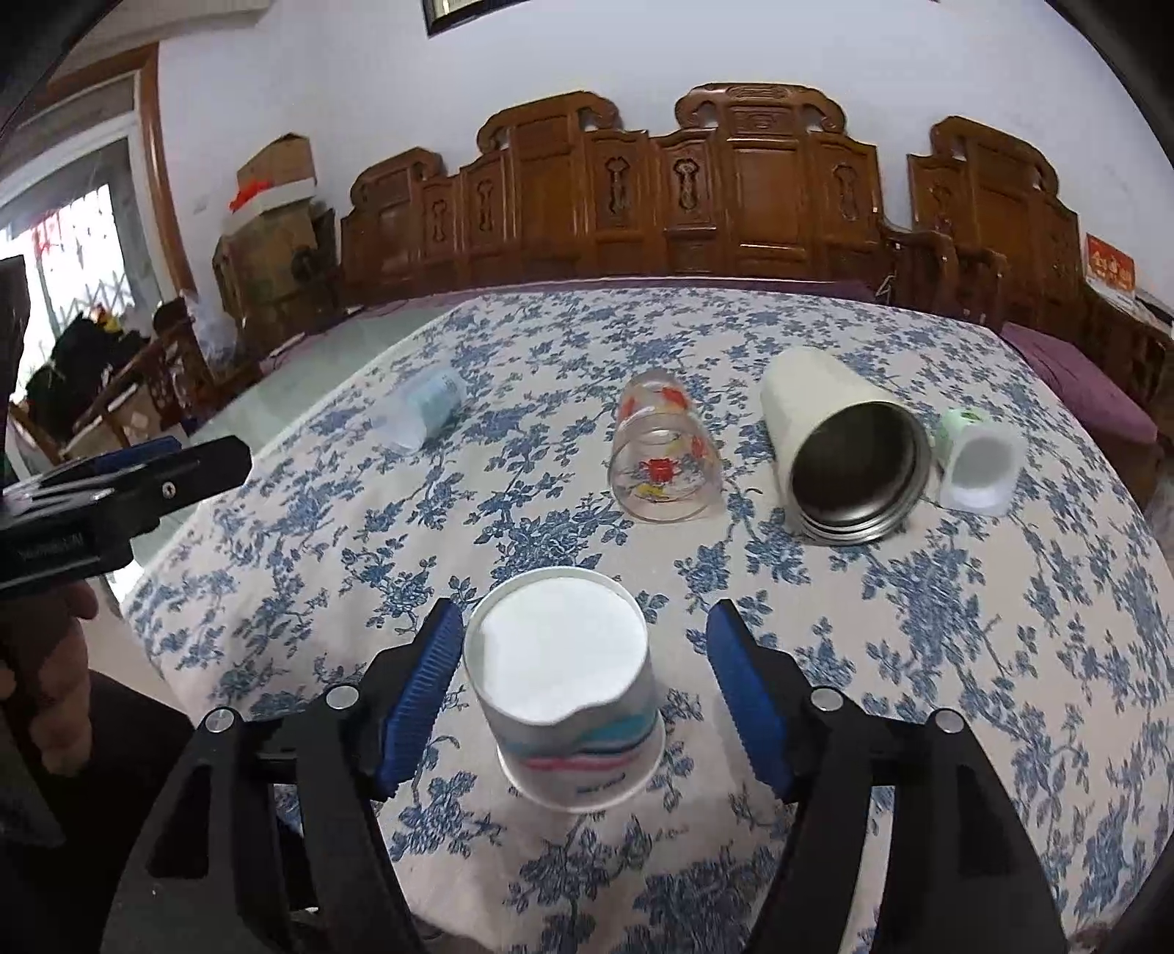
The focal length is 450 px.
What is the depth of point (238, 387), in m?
1.452
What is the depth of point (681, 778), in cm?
15.5
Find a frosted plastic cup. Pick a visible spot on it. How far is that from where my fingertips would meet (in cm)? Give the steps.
Where the fingertips would meet: at (588, 619), depth ~ 12.9 cm
Frosted plastic cup: at (666, 465), depth ~ 28.5 cm
Forward = object depth - fingertip depth = 28.5 - 12.9 = 15.6 cm
Right of the fingertips ~ 5.1 cm
Down from the fingertips ~ -5.5 cm
Total distance = sqrt(forward**2 + right**2 + down**2) = sqrt(15.6**2 + 5.1**2 + (-5.5)**2) = 17.3 cm
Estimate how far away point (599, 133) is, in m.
1.113
